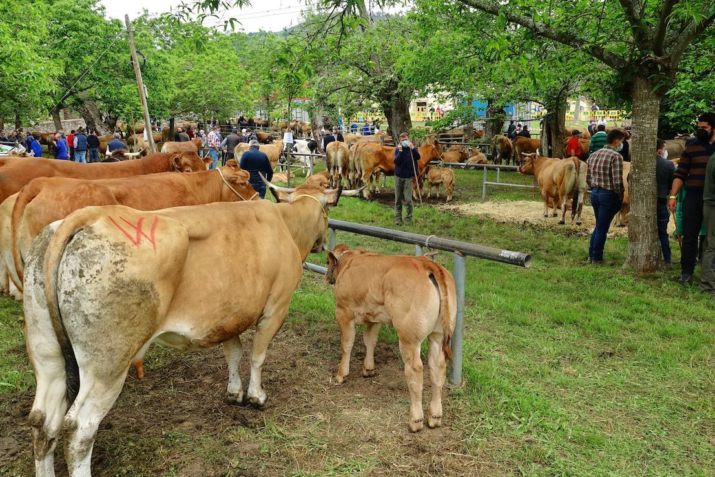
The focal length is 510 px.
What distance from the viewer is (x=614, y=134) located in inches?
328

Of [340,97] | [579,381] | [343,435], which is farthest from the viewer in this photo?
[340,97]

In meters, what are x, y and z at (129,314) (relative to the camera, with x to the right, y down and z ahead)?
(-1.29, 0.43, 2.84)

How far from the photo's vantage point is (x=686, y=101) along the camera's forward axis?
13241mm

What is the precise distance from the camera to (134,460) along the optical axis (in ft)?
11.1

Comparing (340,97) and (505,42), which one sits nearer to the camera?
(505,42)

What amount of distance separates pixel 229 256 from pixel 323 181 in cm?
216

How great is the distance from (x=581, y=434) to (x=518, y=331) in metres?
1.99

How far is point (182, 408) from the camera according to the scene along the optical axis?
13.4 ft

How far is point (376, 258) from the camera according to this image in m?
4.27

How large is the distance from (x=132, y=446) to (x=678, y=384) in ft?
15.0

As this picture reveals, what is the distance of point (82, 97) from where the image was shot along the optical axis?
27.2 m

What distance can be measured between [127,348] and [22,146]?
22.1m

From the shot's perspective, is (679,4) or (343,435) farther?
(679,4)

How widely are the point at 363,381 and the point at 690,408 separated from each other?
2696 mm

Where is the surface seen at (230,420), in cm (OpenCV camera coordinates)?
(-98, 140, 390)

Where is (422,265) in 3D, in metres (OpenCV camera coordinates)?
(0.50, 0.21, 3.92)

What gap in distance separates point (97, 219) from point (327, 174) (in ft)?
13.4

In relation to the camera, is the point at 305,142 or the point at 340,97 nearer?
the point at 340,97

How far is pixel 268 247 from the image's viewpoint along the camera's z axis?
12.6 ft

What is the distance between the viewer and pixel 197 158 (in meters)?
8.14

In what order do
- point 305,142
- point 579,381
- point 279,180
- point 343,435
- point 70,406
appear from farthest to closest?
point 305,142 > point 279,180 > point 579,381 > point 343,435 > point 70,406

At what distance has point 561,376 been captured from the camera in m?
4.69
